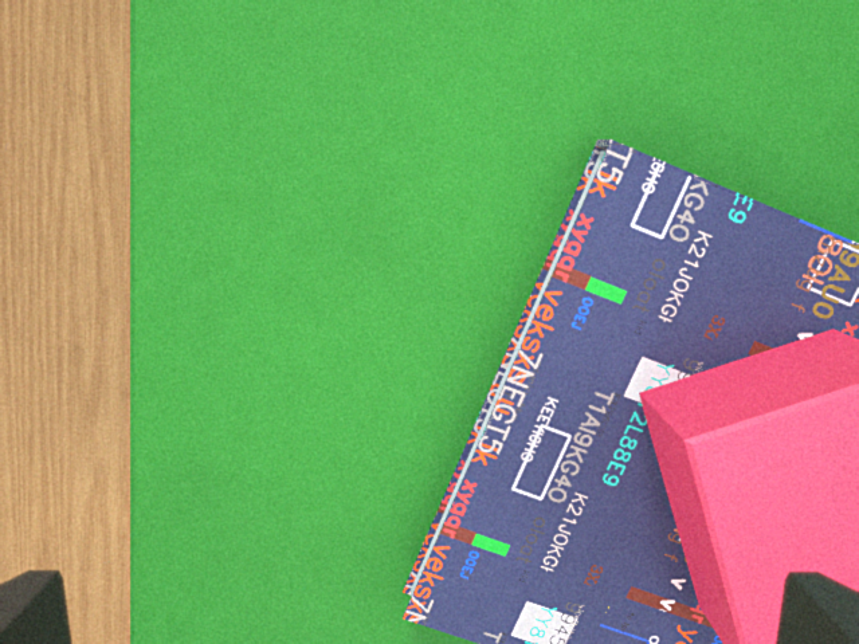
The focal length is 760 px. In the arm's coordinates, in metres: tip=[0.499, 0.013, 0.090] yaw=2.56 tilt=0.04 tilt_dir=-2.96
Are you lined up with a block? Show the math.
Block: at (763, 476)
Where the gripper would land: (412, 361)
Error right in the picture ≈ 0.084 m
Error up in the picture ≈ -0.014 m
Picture right, in the arm's axes = (cos(yaw), sin(yaw)) = (cos(2.56), sin(2.56)) = (-0.836, 0.549)
Picture up, in the arm's axes = (-sin(yaw), cos(yaw)) = (-0.549, -0.836)
Move = error right * picture right + error up * picture up = 0.084 * (-0.836, 0.549) + (-0.014) * (-0.549, -0.836) = (-0.063, 0.058) m
Goal = tip + move = (0.499, 0.013) + (-0.063, 0.058) = (0.436, 0.071) m
Length of the move = sqrt((-0.063)^2 + 0.058^2) = 0.086 m
Lined up (within 0.02 m)? 0.086 >= 0.02, so no
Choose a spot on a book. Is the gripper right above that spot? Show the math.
Book: at (575, 415)
Where the gripper would land: (412, 361)
Error right in the picture ≈ 0.047 m
Error up in the picture ≈ -0.013 m
Picture right, in the arm's axes = (cos(yaw), sin(yaw)) = (cos(2.56), sin(2.56)) = (-0.836, 0.549)
Picture up, in the arm's axes = (-sin(yaw), cos(yaw)) = (-0.549, -0.836)
Move = error right * picture right + error up * picture up = 0.047 * (-0.836, 0.549) + (-0.013) * (-0.549, -0.836) = (-0.032, 0.037) m
Goal = tip + move = (0.499, 0.013) + (-0.032, 0.037) = (0.467, 0.050) m
Length of the move = sqrt((-0.032)^2 + 0.037^2) = 0.049 m
Lined up (within 0.02 m)? 0.049 >= 0.02, so no
